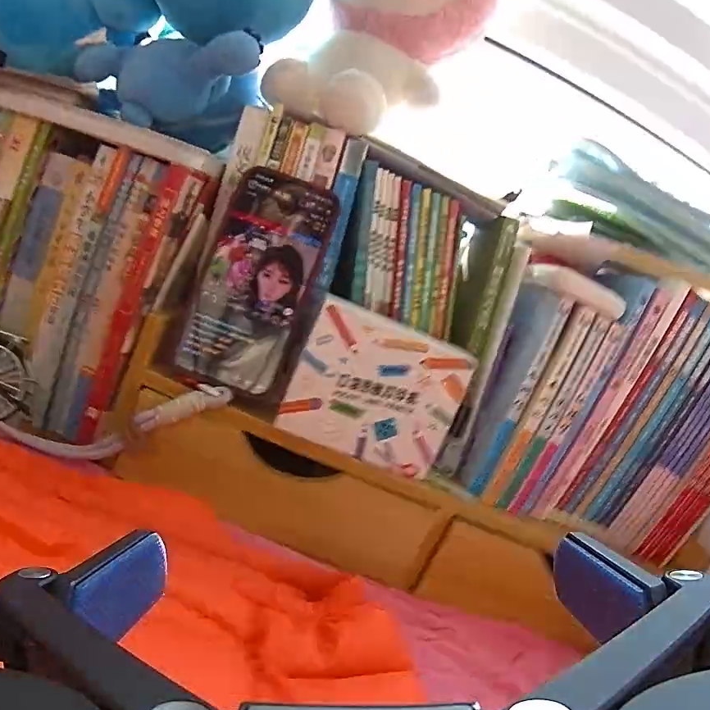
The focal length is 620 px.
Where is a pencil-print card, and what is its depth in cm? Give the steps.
Location: (378, 391)
Edges: (298, 358), (452, 421)
Apparent size = √((452 - 298)² + (421 - 358)²) = 166 px
Actual size ≈ 11.3 cm
Depth = focal length × actual size / apparent size = 620 × 11.3 / 166 = 42.2 cm
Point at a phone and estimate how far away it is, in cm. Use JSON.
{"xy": [246, 317], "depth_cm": 41.5}
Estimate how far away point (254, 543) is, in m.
0.409
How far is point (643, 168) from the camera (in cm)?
49.5
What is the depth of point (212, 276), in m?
0.412
